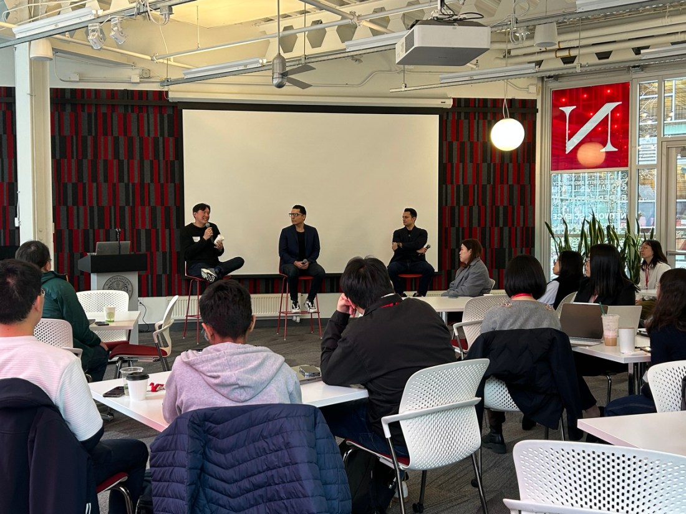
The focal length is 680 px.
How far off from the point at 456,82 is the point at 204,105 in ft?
10.4

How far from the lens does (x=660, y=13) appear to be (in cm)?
761

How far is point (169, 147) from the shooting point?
8672 millimetres

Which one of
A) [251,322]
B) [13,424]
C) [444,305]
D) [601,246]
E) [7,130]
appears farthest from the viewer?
[7,130]

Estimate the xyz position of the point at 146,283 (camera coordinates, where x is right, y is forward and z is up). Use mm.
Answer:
(-2516, 8688, -339)

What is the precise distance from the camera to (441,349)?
274 cm

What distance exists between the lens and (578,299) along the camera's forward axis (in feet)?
14.8

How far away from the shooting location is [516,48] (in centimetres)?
869

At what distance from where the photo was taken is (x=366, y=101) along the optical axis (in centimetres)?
895

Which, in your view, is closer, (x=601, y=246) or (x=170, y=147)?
(x=601, y=246)

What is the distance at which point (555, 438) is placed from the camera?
4164 millimetres

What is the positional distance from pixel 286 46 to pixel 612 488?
792 cm

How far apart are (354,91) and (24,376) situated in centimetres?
754

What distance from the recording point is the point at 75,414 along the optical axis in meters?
1.93

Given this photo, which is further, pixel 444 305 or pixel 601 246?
pixel 444 305

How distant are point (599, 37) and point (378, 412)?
6.74m

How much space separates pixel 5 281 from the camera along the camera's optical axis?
2.07 metres

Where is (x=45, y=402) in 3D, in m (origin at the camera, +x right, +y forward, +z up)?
(-0.79, 1.82, -0.39)

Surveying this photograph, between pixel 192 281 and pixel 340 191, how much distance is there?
2227mm

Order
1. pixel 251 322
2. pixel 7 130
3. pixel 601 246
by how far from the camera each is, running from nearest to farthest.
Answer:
pixel 251 322, pixel 601 246, pixel 7 130

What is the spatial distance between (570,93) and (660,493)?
340 inches

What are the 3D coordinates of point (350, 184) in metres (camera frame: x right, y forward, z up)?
(0.10, 8.94, 0.95)

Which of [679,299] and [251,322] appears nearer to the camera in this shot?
[251,322]
